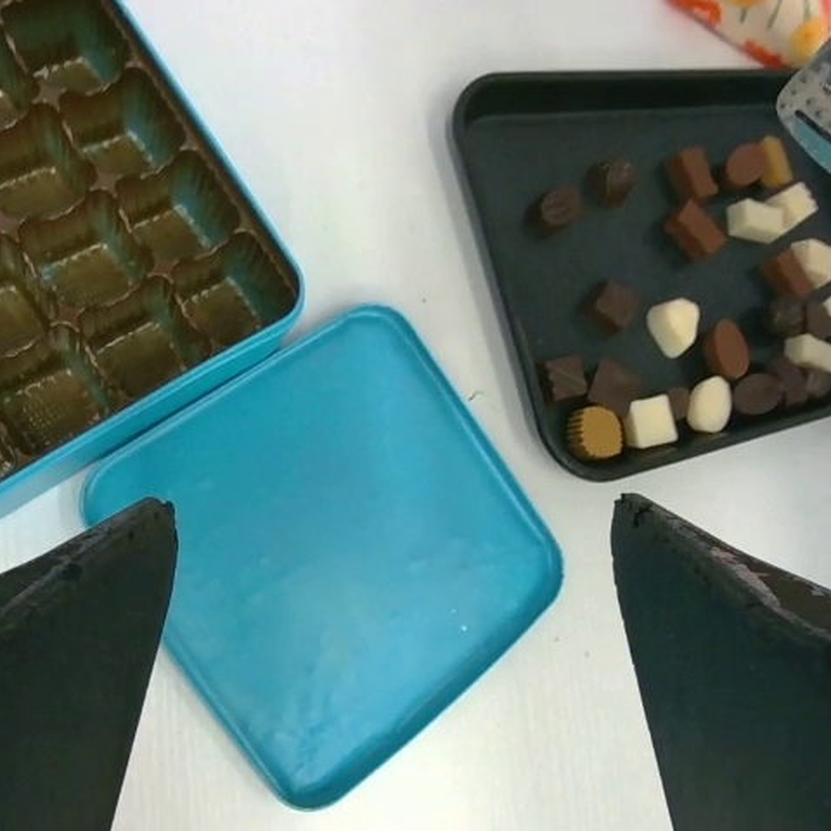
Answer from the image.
If this photo were rotated 90 degrees counterclockwise, would the black tray at (544,125) end up nearer the top or bottom?
top
If you covered the half of the photo that doesn't show the part of the black tray at (544,125), which half would stay visible, left or right?
right
